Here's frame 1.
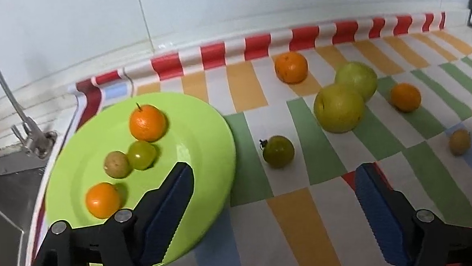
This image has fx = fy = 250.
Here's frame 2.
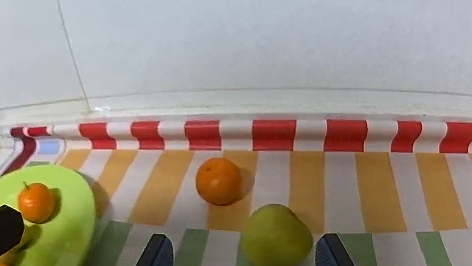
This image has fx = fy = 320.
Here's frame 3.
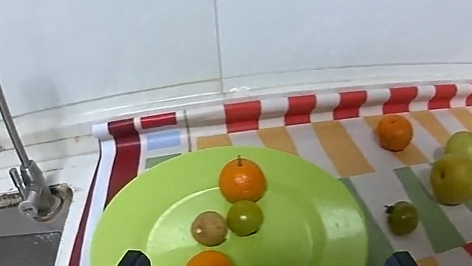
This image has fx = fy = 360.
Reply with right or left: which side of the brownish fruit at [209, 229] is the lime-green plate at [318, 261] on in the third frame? Right.
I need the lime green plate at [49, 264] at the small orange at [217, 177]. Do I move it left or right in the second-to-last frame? Right.
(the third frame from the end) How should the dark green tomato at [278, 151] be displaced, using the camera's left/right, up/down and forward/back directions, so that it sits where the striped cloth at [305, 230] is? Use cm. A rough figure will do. 2 centimetres right, 6 centimetres down, 4 centimetres back.
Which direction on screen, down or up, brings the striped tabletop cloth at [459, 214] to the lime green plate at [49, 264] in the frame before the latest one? Down.
